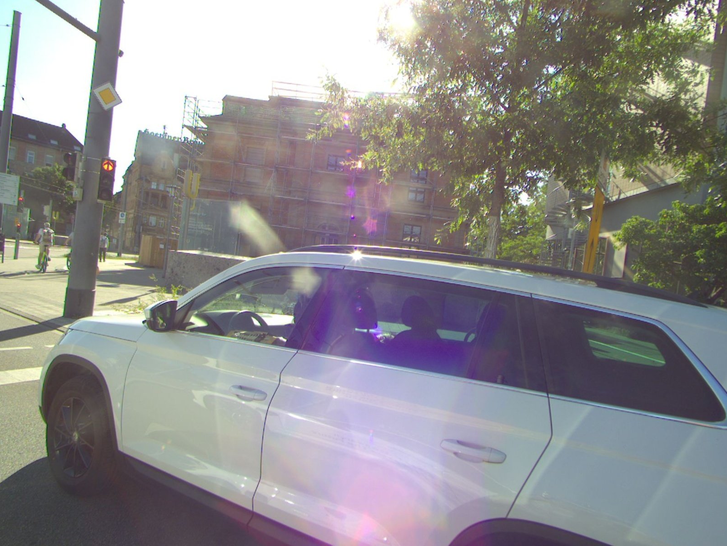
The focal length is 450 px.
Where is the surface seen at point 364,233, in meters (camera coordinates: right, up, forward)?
(0.04, 2.76, 32.58)

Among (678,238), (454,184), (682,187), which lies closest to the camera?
(682,187)

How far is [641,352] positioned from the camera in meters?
1.63

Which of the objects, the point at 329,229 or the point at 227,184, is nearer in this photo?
the point at 227,184

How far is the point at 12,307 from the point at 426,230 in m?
27.1

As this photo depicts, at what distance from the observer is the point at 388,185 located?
253 inches

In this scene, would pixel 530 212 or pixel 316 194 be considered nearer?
pixel 530 212

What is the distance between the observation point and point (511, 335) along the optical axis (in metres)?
1.78

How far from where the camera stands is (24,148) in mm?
74038

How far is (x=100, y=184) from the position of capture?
8752 millimetres

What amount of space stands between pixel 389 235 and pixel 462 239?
17.8ft

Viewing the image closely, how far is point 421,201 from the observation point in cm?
3354

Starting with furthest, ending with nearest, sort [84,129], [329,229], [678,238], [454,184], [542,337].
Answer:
[329,229], [678,238], [84,129], [454,184], [542,337]

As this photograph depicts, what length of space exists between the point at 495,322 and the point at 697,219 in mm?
22650

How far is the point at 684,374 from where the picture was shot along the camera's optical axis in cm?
146

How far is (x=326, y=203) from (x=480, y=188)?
1045 inches

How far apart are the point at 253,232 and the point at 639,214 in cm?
2234

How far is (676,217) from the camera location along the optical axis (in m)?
20.3

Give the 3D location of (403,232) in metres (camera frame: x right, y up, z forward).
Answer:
(2.95, 2.88, 33.54)

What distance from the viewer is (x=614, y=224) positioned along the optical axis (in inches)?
1124

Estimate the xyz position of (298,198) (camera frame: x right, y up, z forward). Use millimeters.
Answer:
(-4548, 5048, 31547)

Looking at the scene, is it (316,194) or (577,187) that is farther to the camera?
(316,194)

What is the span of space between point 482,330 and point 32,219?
93.4 m
